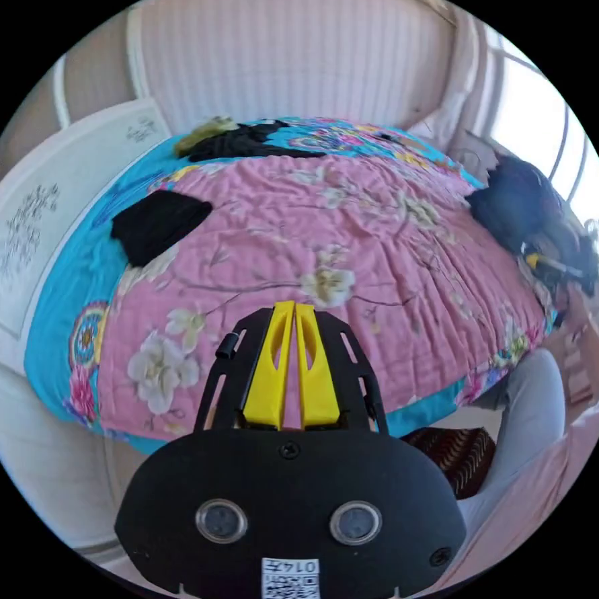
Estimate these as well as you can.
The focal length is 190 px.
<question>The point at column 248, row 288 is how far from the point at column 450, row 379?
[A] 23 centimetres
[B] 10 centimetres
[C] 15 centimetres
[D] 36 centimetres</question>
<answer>[D] 36 centimetres</answer>
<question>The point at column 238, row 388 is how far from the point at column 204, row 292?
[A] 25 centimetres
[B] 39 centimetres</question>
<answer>[A] 25 centimetres</answer>
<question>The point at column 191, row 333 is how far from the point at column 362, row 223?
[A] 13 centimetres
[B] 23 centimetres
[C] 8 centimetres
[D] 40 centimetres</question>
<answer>[D] 40 centimetres</answer>
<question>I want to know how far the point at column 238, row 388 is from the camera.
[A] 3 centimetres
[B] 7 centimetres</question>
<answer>[B] 7 centimetres</answer>
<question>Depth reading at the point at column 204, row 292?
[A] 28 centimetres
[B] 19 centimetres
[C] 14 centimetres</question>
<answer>[A] 28 centimetres</answer>
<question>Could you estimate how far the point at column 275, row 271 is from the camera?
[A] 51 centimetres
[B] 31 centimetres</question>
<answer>[B] 31 centimetres</answer>
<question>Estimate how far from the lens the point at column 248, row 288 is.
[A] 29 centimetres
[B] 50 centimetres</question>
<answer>[A] 29 centimetres</answer>
